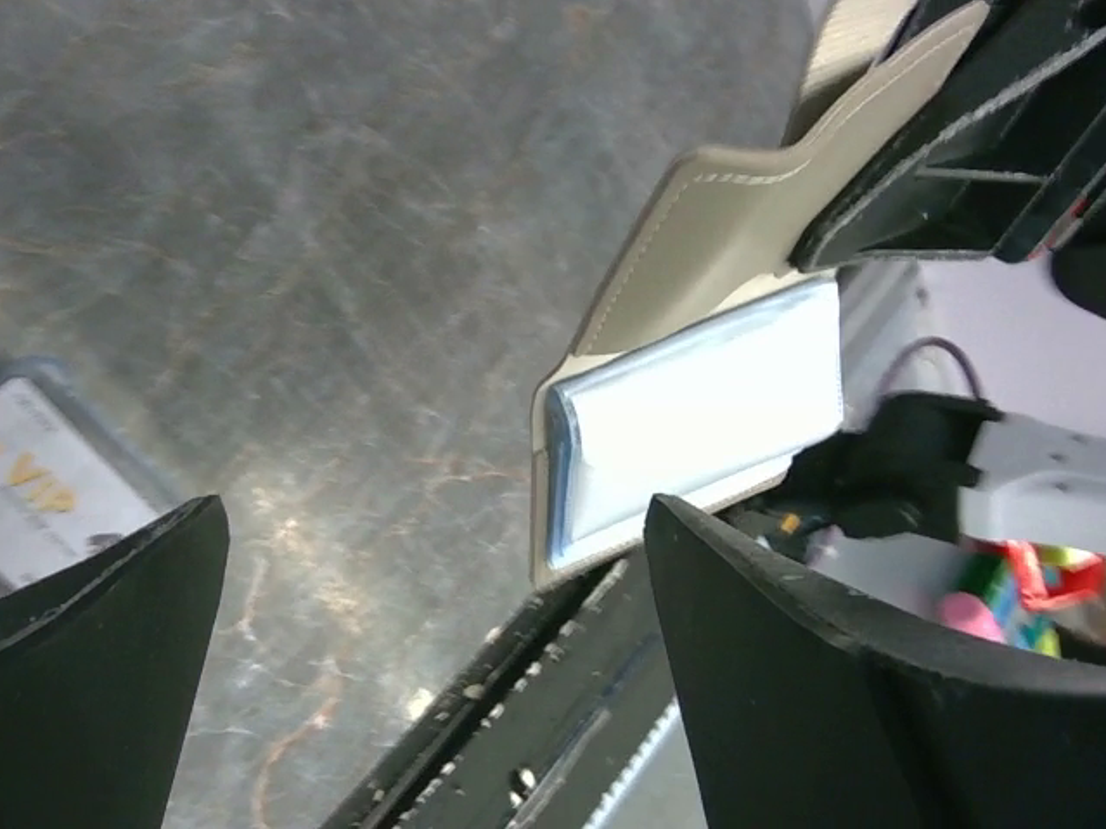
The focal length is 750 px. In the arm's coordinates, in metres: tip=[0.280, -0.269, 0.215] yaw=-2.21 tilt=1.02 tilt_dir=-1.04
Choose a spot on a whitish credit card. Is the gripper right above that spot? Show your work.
Whitish credit card: pixel (12, 481)
Going straight down, the gripper lands at: (179, 467)
Error right in the picture ≈ -0.063 m
Error up in the picture ≈ -0.004 m
Picture right, in the arm's axes = (cos(yaw), sin(yaw)) = (cos(-2.21), sin(-2.21)) = (-0.597, -0.803)
Picture up, in the arm's axes = (-sin(yaw), cos(yaw)) = (0.803, -0.597)
Move = error right × picture right + error up × picture up = -0.063 × (-0.597, -0.803) + (-0.004) × (0.803, -0.597) = (0.034, 0.053) m
Goal = tip + move = (0.280, -0.269) + (0.034, 0.053) = (0.314, -0.216) m
Distance to move = √(0.034² + 0.053²) = 0.063 m
Lined up (within 0.02 m)? 0.063 ≥ 0.02, so no
